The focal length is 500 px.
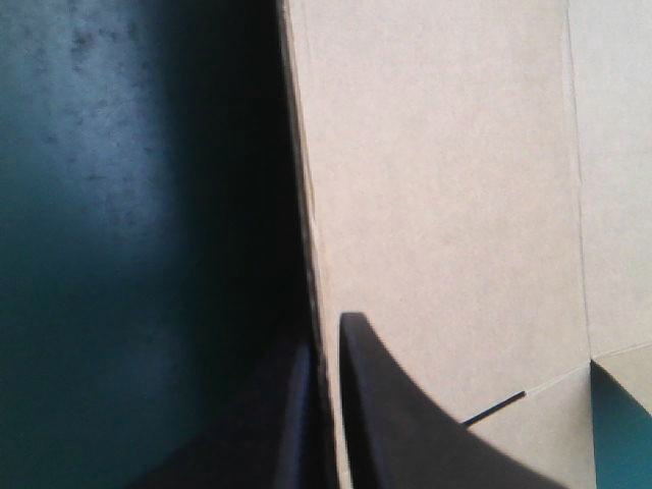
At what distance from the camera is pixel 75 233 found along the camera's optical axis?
18.6 centimetres

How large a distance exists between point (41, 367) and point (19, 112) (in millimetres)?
91

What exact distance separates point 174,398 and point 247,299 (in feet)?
0.158

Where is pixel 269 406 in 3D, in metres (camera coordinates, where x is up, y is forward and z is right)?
(-0.029, 0.079, -0.008)

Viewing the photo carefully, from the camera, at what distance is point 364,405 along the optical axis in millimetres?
79

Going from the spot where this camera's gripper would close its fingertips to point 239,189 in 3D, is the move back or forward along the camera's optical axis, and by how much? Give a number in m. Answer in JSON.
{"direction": "forward", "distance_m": 0.090}

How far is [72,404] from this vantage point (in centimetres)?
18.8

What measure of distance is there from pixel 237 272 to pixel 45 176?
0.080 metres

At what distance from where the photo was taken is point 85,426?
191 mm

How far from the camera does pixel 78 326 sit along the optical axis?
0.188m

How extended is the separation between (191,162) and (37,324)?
81 mm

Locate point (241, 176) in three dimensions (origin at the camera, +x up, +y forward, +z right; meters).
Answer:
(0.018, 0.211, -0.033)

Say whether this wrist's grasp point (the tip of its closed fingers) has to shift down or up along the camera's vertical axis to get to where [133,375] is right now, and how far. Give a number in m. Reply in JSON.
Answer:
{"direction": "down", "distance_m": 0.029}

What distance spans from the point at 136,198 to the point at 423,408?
15.0cm

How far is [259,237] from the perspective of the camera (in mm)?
215

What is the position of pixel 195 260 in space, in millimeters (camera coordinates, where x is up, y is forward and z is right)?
(-17, 204, -51)

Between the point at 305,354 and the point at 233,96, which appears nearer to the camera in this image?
the point at 305,354

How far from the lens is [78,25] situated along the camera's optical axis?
0.183 m

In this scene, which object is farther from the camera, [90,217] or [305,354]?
[90,217]

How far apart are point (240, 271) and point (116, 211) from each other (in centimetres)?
5.4

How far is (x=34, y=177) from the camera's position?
0.179 metres

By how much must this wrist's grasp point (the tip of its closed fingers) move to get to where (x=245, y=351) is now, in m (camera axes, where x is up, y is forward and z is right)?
(-0.025, 0.095, -0.034)

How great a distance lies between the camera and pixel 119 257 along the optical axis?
0.632ft

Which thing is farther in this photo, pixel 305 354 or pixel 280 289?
pixel 280 289

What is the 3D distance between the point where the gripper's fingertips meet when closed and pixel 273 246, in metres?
0.102
